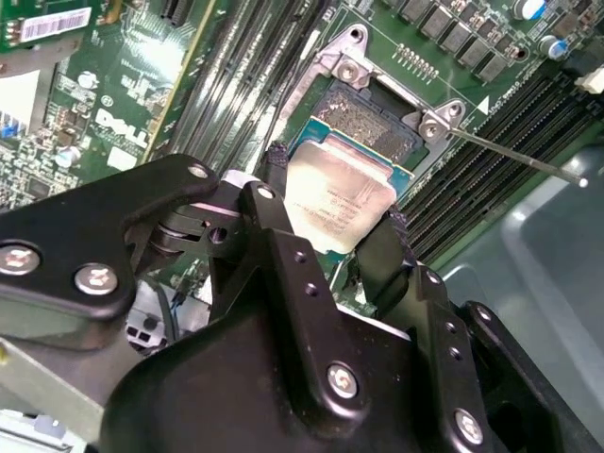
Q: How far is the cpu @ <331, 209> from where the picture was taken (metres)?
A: 0.147 m
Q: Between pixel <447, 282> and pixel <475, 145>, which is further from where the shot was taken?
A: pixel <447, 282>
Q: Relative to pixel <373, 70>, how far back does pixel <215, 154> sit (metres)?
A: 0.030 m
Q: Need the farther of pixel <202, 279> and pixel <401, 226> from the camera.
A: pixel <202, 279>
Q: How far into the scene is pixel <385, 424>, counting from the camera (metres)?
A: 0.067 m
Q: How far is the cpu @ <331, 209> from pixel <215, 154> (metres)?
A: 0.074 m
